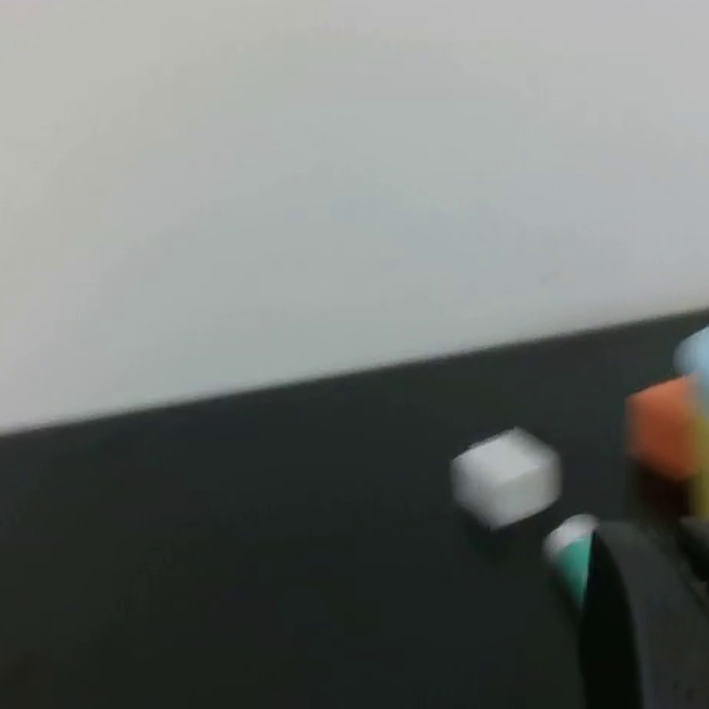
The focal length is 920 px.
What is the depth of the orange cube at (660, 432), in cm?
51.7
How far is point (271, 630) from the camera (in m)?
0.416
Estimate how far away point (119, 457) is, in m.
0.581
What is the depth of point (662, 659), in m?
0.082
